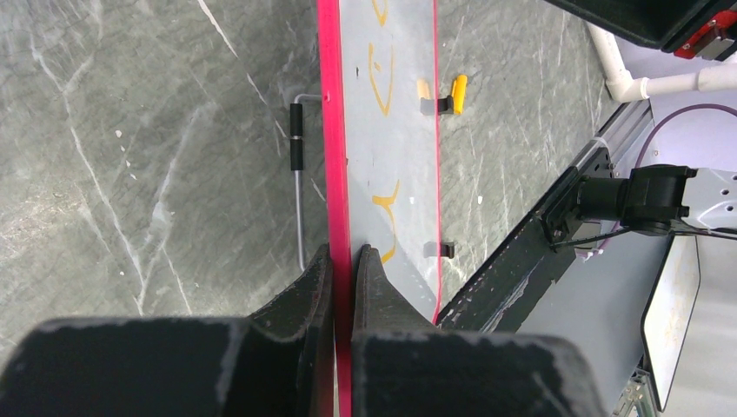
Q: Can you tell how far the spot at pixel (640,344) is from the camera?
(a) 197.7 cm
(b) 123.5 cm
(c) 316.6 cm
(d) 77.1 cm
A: (d) 77.1 cm
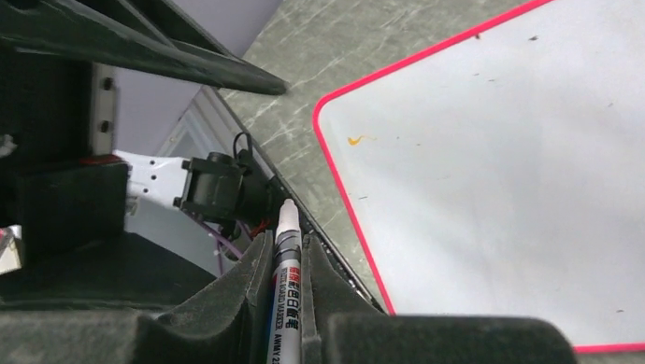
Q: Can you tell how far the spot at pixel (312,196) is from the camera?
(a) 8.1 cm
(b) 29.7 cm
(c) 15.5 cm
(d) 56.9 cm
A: (d) 56.9 cm
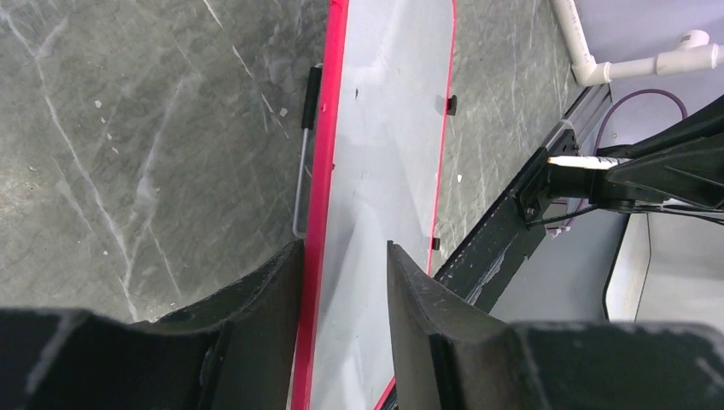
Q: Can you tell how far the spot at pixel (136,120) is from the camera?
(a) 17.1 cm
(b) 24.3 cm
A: (b) 24.3 cm
